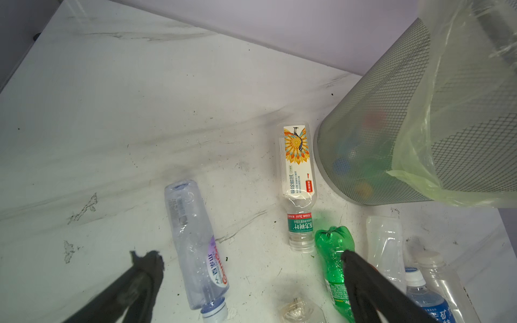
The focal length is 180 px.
how far is the green bottle @ (334, 240) in front of gripper along the direction its pointing
Answer in a sentence. The green bottle @ (334, 240) is 0.140 m ahead.
what's the side-to-side gap from the fingers to the green bottle @ (334, 240)
Tell me briefly. Maybe 0.127 m right.
